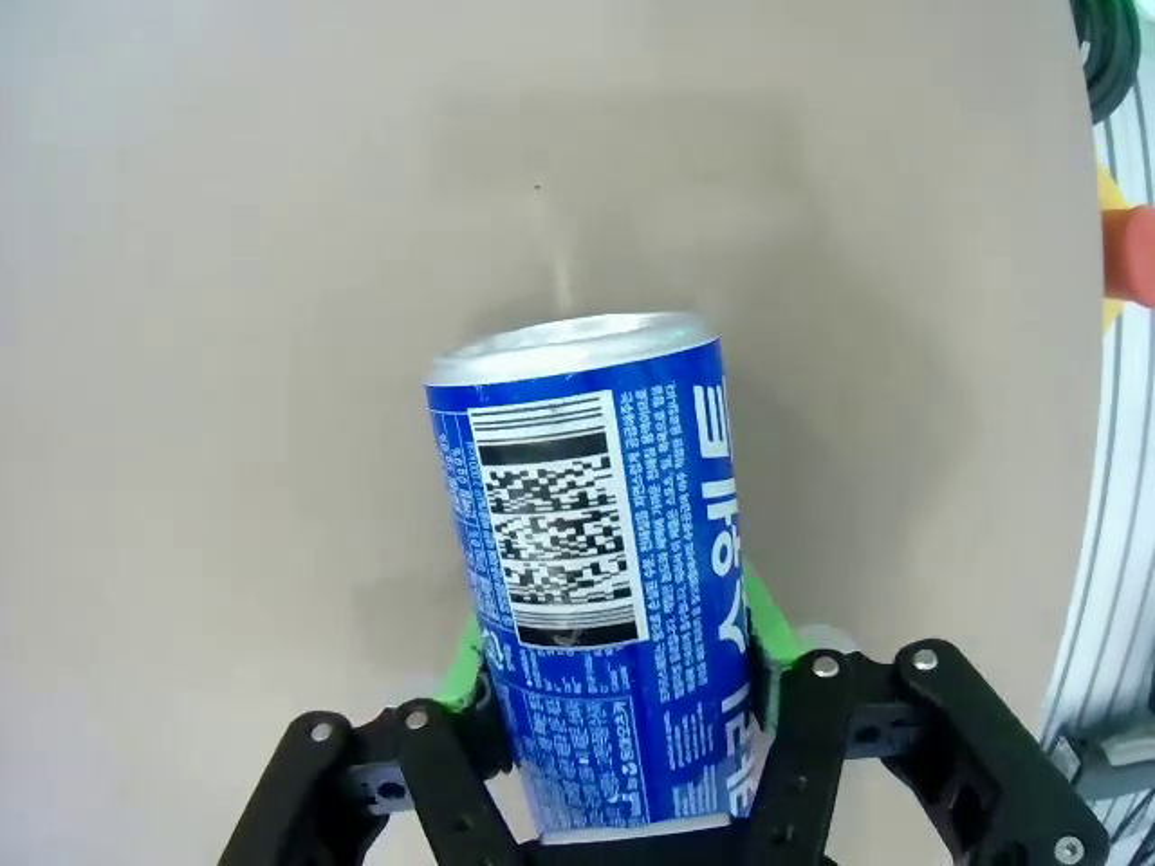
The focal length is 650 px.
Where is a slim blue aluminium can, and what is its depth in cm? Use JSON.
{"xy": [583, 428], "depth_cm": 8.8}
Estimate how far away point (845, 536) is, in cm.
14.5
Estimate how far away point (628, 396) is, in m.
0.088
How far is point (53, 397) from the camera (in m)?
0.142
